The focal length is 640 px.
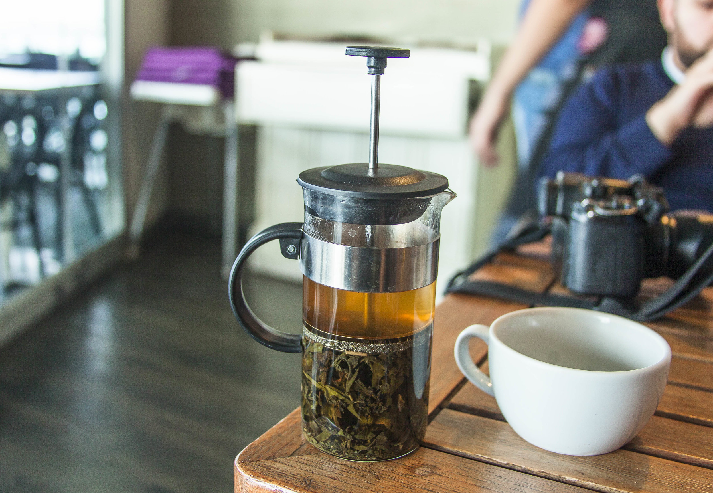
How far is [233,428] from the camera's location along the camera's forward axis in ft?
4.62

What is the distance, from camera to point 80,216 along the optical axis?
225 cm

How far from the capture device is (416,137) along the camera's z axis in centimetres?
214

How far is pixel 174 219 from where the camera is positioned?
2920mm

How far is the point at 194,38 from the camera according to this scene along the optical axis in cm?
268

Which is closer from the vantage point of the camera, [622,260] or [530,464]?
[530,464]

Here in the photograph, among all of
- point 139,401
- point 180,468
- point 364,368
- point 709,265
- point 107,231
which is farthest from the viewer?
point 107,231

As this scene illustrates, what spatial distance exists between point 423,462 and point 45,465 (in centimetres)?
109

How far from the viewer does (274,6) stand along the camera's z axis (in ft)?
8.13

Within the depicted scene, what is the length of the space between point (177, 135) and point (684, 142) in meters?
2.01

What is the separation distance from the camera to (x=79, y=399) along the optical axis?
1490 mm

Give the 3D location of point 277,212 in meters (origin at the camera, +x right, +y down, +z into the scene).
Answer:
(-0.30, -0.13, 2.44)

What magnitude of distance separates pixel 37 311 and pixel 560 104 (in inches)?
67.3

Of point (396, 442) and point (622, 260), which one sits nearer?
point (396, 442)

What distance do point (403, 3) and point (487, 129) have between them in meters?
0.56

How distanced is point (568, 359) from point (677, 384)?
130 mm

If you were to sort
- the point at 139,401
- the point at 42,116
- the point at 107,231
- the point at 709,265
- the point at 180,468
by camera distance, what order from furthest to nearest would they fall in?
the point at 107,231, the point at 42,116, the point at 139,401, the point at 180,468, the point at 709,265

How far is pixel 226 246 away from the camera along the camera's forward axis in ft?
8.20

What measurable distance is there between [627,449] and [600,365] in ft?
0.22

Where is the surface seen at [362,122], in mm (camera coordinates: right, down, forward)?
(21, -398, 2053)

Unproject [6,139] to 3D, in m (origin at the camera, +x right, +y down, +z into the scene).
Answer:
(-0.95, -0.29, 1.74)

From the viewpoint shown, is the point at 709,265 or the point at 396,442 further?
the point at 709,265

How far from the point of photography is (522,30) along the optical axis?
2021 mm
